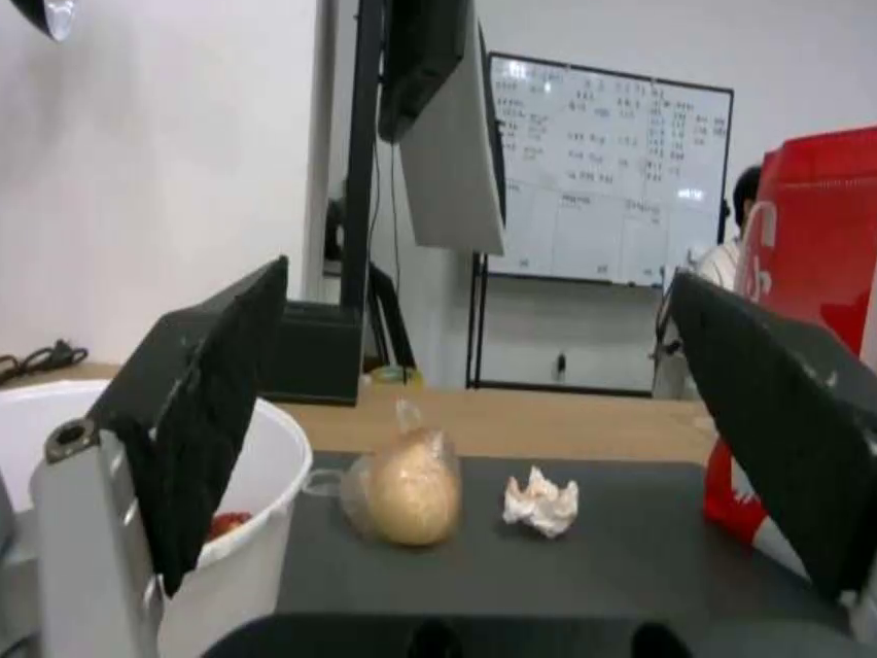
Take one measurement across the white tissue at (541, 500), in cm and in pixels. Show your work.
Physical span ≈ 4.6 cm
Edges: (532, 526), (549, 480)
Apparent span = √((549 − 532)² + (526 − 480)²) = 49 px
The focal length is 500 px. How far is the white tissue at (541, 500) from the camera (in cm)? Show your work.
Depth = focal length × physical span ÷ apparent span = 500 × 4.6 ÷ 49 = 46.9 cm
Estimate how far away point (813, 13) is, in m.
3.271
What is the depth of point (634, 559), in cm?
42.8
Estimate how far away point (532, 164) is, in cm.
301.8
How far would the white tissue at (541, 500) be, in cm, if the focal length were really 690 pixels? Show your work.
Depth = focal length × physical span ÷ apparent span = 690 × 4.6 ÷ 49 = 64.8 cm
